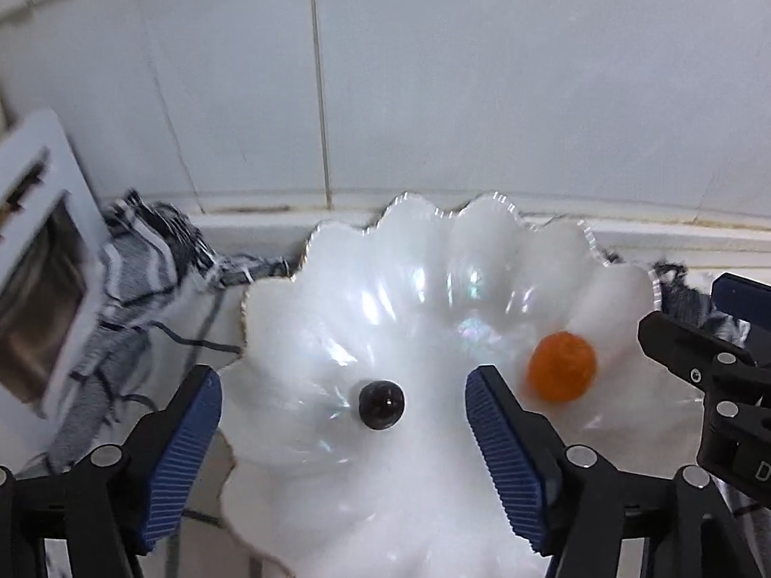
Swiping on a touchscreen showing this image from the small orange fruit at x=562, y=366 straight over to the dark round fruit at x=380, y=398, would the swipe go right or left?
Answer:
Left
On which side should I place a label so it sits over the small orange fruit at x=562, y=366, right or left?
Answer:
Right
